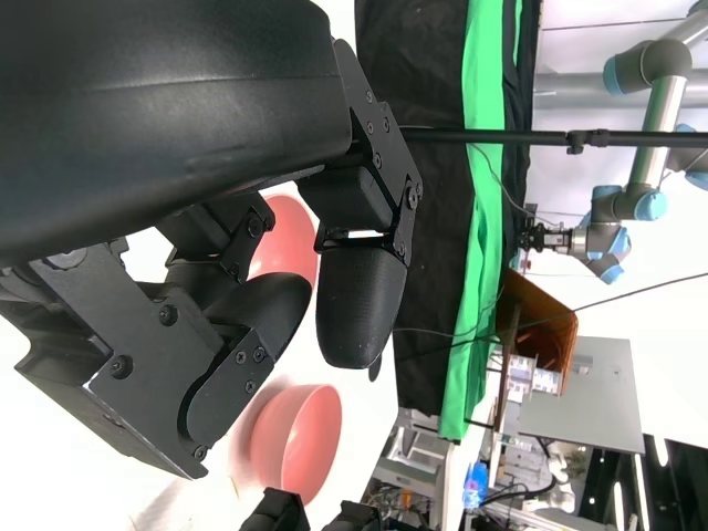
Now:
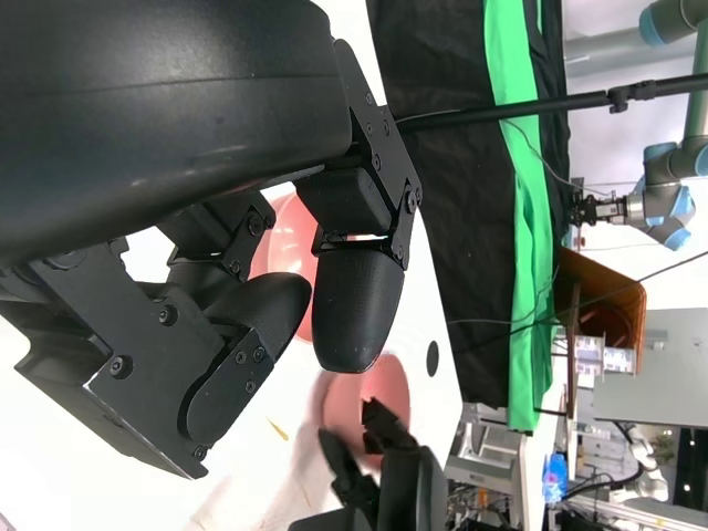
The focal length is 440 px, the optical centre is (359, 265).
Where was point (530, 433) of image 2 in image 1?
[458, 441]
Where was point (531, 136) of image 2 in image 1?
[494, 162]
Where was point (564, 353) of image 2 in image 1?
[499, 369]
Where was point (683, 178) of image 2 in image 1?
[623, 220]
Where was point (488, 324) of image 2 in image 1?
[432, 335]
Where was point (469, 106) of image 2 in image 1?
[440, 125]
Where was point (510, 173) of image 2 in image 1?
[470, 194]
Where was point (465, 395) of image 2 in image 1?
[401, 400]
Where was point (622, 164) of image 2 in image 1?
[572, 198]
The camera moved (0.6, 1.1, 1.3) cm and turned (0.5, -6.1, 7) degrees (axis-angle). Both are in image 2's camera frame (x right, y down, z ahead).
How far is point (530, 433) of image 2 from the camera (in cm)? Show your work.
In image 1: (458, 441)
Lens distortion: small
With the camera's turn undone = (458, 441) rotated by (-0.5, 6.1, -7) degrees = (531, 435)
Shift in y = 435 - 433 = 2 px, too small to triangulate
Depth ≈ 105.0 cm
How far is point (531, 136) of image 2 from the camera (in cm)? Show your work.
In image 1: (494, 162)
Lens distortion: small
With the camera's turn undone = (494, 162) rotated by (-0.5, 6.1, -7) degrees = (533, 143)
Shift in y = 143 - 136 = 7 px, too small to triangulate
Depth ≈ 85.9 cm
